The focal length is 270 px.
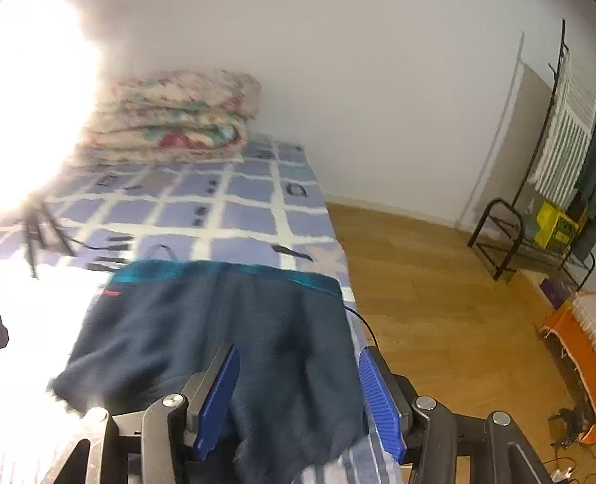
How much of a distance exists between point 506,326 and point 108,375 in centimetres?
148.4

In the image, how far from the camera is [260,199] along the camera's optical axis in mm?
731

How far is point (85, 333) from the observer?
0.211 meters

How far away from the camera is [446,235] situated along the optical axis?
1745mm

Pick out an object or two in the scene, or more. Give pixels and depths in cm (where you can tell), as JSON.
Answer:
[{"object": "blue checked sheet", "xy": [247, 209], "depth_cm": 66.6}, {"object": "orange basket", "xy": [583, 360]}, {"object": "clothes rack", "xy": [555, 102]}, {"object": "folded floral quilt", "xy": [172, 116], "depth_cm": 81.7}]

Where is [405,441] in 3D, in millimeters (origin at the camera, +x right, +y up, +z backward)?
(32, -56, -60)

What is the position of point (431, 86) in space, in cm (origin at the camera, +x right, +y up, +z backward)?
(80.8, 98.9, -136.0)

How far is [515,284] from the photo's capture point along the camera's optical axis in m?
1.274

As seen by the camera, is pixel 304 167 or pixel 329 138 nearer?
pixel 304 167

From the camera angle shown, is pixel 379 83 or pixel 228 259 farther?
pixel 379 83

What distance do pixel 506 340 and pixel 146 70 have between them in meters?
2.206

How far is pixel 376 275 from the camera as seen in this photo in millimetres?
1153

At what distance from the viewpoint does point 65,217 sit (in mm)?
513

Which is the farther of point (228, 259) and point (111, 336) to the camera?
point (228, 259)

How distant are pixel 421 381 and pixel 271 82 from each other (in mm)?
1493

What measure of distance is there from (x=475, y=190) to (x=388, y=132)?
87.0 cm

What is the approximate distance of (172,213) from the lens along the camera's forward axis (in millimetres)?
594

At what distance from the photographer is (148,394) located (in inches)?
7.20
